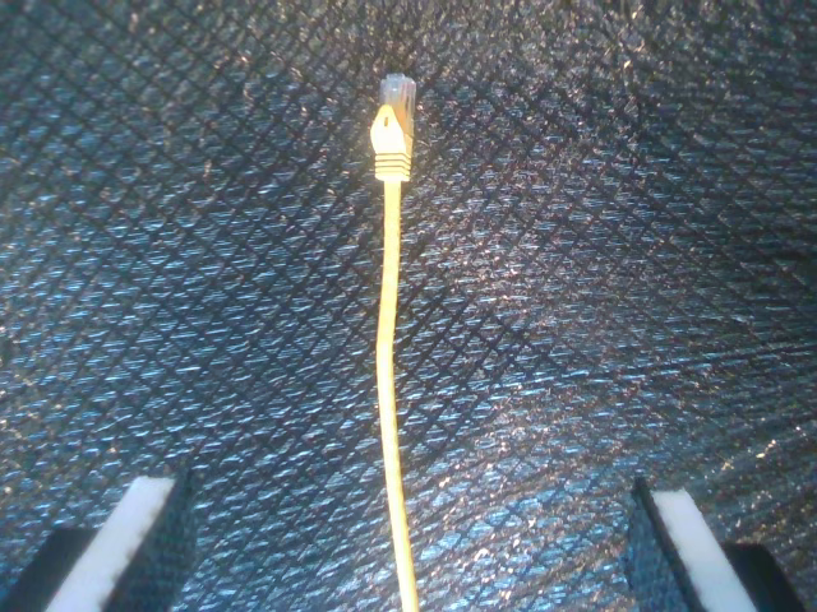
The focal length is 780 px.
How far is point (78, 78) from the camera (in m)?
0.286
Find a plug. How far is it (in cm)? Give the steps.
Pixel: (392, 128)
Edges: (389, 181), (394, 74)
Apparent span = √((394 - 389)² + (181 - 74)²) = 107 px
Real span ≈ 4.0 cm
Depth = focal length · real span / apparent span = 780 · 4.0 / 107 = 29.2 cm
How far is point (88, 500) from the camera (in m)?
0.292
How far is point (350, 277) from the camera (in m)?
0.293
